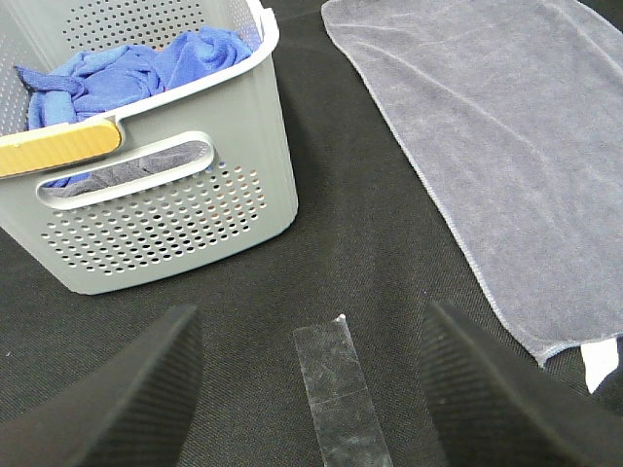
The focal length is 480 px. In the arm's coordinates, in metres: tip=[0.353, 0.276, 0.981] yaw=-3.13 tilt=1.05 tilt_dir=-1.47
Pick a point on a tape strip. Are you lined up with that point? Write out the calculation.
Tape strip: pixel (337, 389)
Spot straight below the gripper: below the image
Gap right in the image ≈ -0.011 m
Gap up in the image ≈ 0.072 m
Image right, in the arm's axes = (cos(yaw), sin(yaw)) = (cos(-3.13), sin(-3.13)) = (-1.000, -0.012)
Image up, in the arm's axes = (-sin(yaw), cos(yaw)) = (0.012, -1.000)
Move = gap right × image right + gap up × image up = -0.011 × (-1.000, -0.012) + 0.072 × (0.012, -1.000) = (0.012, -0.072) m
Target = tip + move = (0.353, 0.276) + (0.012, -0.072) = (0.365, 0.204) m
Distance to move = √(0.012² + (-0.072)²) = 0.073 m
Lined up (within 0.02 m)? 0.073 ≥ 0.02, so no
